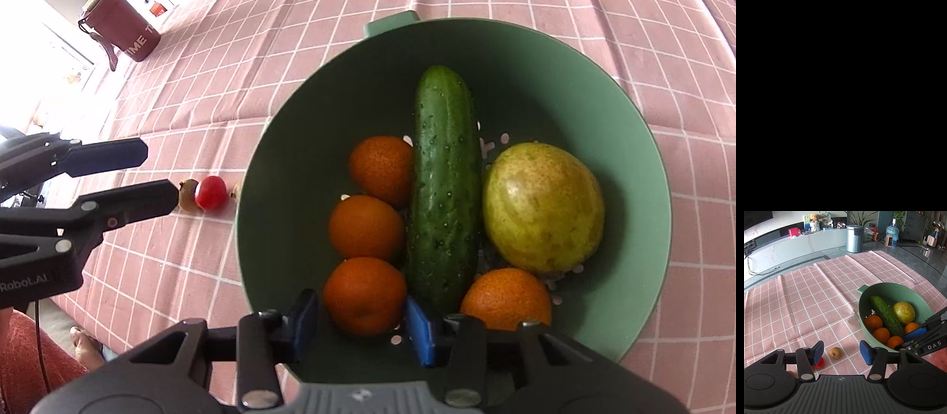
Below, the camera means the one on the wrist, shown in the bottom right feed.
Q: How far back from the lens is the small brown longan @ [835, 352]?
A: Close to 23.5 cm.
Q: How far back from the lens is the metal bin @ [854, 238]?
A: Close to 136.1 cm.
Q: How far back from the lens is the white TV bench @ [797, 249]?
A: Close to 135.1 cm.
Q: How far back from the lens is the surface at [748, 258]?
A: Close to 99.9 cm.
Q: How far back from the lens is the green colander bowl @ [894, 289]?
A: Close to 30.3 cm.
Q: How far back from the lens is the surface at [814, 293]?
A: Close to 38.0 cm.
